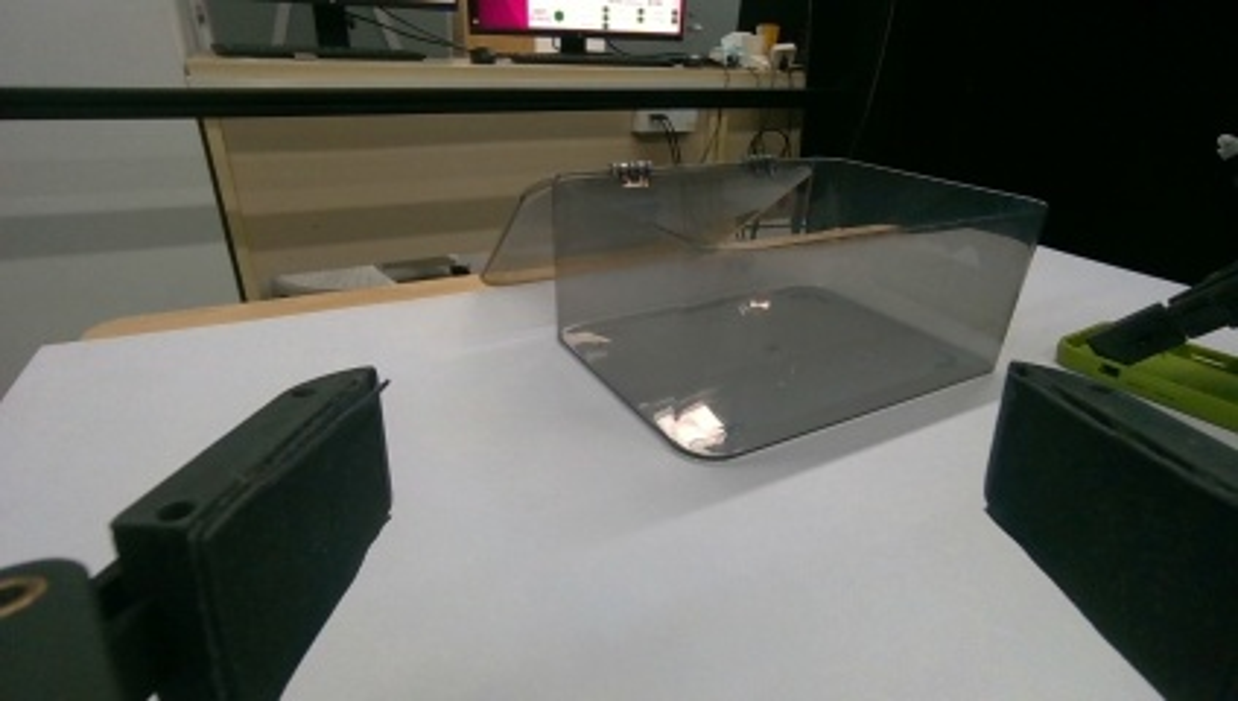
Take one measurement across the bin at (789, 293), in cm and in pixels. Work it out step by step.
Real size ~ 25.5 cm
Opposite edges: (556, 308), (1014, 308)
Size in pixels = 1014 - 556 = 458 px
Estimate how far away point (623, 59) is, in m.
1.74
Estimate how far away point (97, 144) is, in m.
1.10
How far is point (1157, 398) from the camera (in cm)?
34.3
